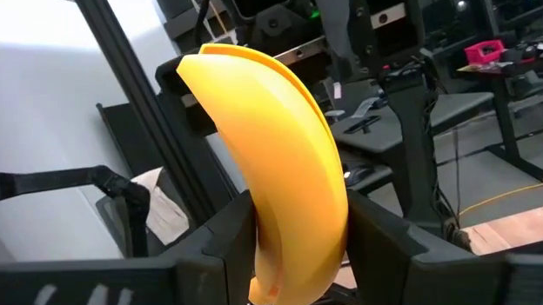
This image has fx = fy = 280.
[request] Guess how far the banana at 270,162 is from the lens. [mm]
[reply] 83 mm.
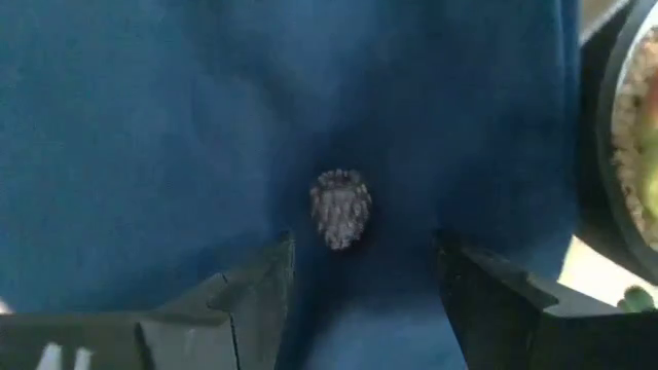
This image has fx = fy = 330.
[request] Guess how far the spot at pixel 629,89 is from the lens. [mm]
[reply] 81 mm.
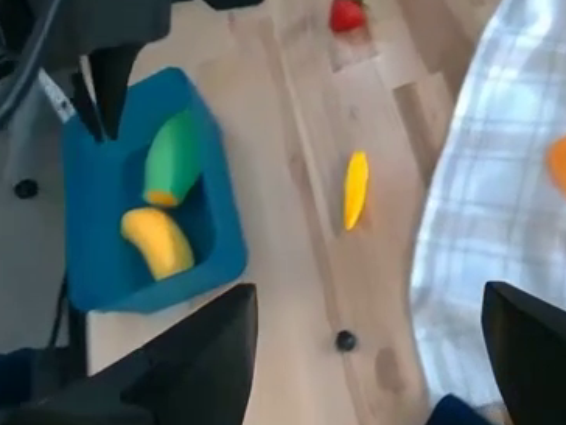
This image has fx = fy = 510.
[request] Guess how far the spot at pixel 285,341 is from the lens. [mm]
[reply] 383 mm.
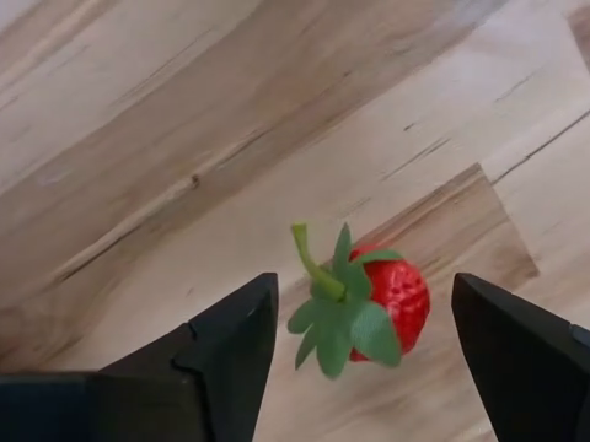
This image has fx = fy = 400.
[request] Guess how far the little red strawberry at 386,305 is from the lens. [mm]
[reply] 100 mm.
